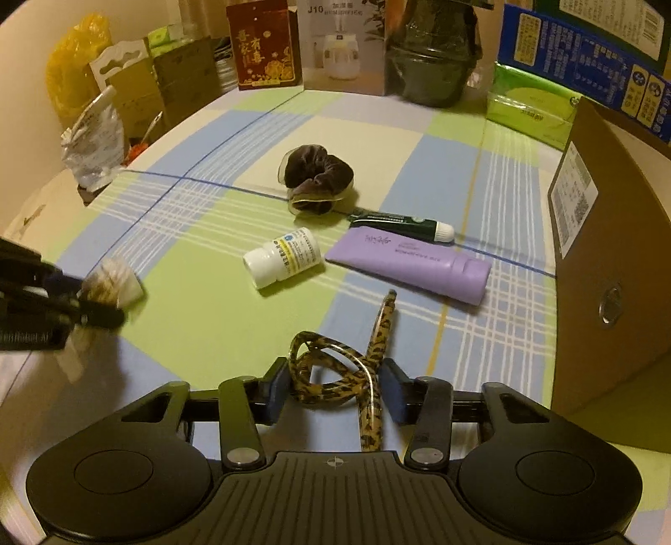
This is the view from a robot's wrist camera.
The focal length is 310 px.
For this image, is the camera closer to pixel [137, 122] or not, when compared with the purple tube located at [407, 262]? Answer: No.
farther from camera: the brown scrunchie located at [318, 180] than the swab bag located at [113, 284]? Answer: Yes.
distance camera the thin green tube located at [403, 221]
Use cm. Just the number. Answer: 23.0
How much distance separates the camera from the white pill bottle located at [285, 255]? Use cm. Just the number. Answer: 19.6
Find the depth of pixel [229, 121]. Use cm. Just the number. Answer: 38.1
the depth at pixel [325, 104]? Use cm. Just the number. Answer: 39.7
